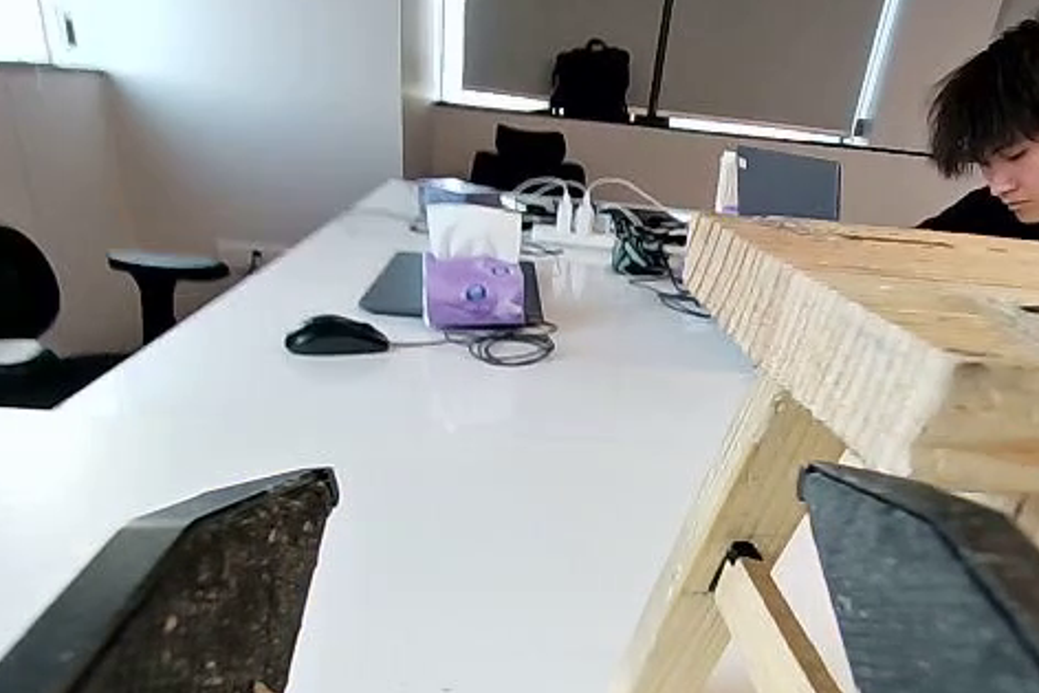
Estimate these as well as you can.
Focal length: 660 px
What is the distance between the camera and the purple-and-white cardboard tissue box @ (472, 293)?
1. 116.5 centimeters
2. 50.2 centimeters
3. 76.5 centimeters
3.
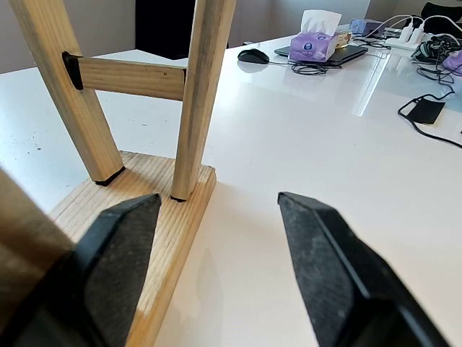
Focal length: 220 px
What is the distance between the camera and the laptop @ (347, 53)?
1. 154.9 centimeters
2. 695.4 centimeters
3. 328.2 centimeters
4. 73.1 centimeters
4.
